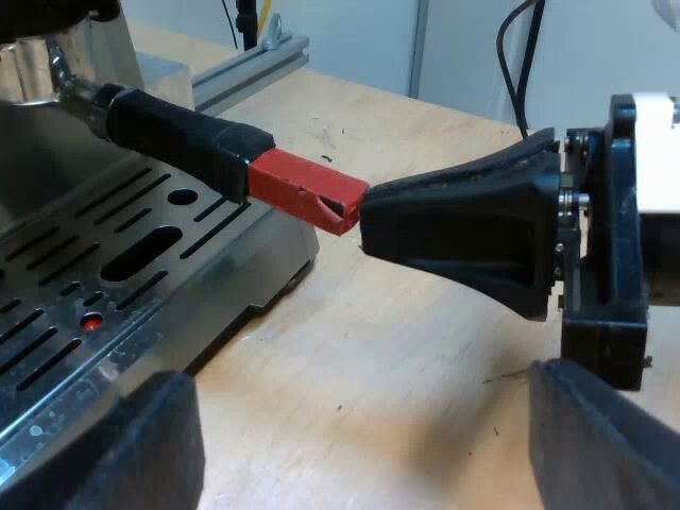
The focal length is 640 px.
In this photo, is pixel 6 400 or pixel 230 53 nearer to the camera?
pixel 6 400

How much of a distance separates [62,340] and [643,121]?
265 mm

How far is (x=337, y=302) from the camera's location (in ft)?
1.398

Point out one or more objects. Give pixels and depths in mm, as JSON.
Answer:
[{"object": "holder", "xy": [182, 132], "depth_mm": 264}, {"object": "aluminium rail", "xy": [255, 68], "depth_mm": 659}]

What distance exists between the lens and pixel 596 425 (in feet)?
0.300

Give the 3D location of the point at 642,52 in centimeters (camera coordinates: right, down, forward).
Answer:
(51.3, -38.2, 113.4)

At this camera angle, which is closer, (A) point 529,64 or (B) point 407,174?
(B) point 407,174

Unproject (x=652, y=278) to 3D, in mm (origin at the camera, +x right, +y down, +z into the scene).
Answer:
(96, 3, 206)

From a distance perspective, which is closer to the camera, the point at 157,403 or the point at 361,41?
the point at 157,403

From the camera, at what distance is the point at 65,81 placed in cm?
28.5

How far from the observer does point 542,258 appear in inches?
8.34

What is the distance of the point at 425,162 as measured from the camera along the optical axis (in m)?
0.579

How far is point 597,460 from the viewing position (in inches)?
3.61

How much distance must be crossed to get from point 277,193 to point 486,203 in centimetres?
8.3

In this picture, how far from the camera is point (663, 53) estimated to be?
1109mm

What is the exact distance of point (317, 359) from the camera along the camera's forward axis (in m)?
0.385

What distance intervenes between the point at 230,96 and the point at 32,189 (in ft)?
0.971

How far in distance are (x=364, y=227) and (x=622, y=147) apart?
0.301 ft
